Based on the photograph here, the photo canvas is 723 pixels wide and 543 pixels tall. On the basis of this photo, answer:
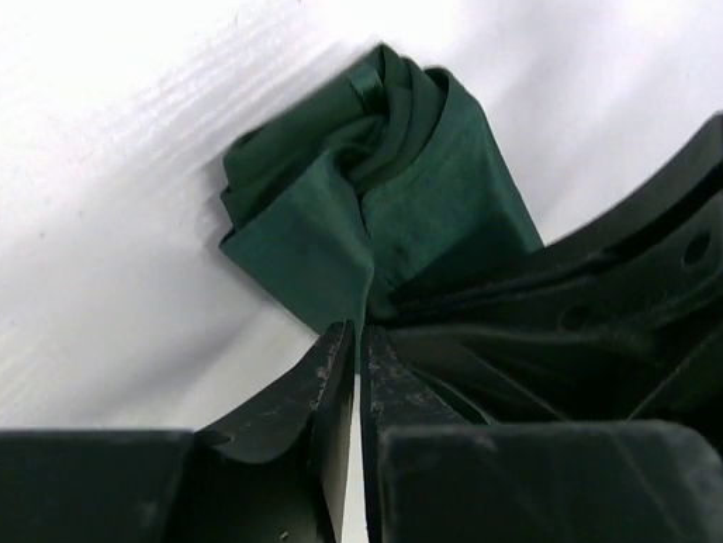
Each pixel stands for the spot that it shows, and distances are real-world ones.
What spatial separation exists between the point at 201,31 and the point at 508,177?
0.356ft

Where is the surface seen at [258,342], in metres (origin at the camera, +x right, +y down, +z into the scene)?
(-0.033, 0.023, 0.177)

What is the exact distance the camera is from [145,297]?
0.155 m

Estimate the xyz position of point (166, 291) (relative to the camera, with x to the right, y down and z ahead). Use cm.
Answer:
(-5.5, 0.6, 15.8)

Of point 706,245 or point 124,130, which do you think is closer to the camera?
point 706,245

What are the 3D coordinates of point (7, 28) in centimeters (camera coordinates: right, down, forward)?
(-8.0, -5.5, 12.7)

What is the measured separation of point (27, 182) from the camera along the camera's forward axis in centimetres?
13.4

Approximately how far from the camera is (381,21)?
0.581 ft

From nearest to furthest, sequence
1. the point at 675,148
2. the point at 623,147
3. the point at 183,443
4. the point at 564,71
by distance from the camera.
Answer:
the point at 183,443 → the point at 564,71 → the point at 623,147 → the point at 675,148

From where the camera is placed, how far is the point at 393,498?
40 mm

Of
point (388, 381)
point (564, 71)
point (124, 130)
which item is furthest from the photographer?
point (564, 71)

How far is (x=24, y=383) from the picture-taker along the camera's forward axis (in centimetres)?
14.3

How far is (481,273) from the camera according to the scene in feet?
0.566

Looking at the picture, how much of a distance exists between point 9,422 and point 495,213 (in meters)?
0.156

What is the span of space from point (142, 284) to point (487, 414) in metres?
0.113

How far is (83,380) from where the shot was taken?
150mm

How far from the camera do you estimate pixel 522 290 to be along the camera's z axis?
15.3 cm

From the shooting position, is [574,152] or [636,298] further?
[574,152]

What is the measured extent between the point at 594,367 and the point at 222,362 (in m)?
0.109

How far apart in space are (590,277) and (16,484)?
129 millimetres

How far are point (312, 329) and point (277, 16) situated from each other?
9.6cm

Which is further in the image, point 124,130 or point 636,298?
point 124,130

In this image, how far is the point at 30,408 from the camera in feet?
0.475
